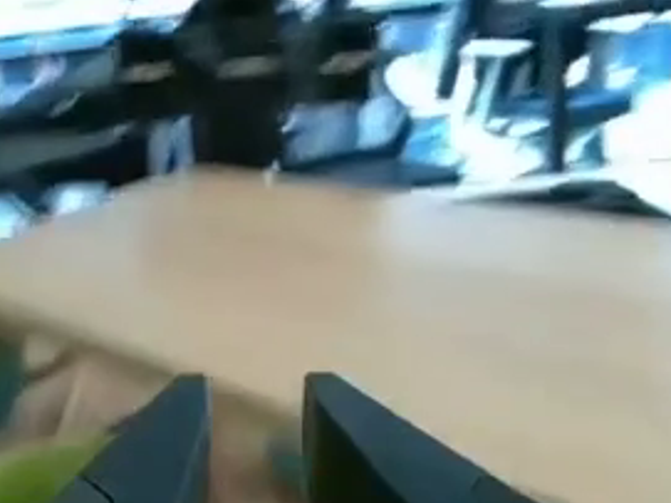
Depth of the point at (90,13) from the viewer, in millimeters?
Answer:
Depth: 3204 mm.
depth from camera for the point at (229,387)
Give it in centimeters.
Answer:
That's 23.5 cm.
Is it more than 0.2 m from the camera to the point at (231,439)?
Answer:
yep
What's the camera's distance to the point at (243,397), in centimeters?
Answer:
23.0 cm.
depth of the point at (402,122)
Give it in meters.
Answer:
Close to 3.055 m.
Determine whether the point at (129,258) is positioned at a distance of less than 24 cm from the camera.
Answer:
nope
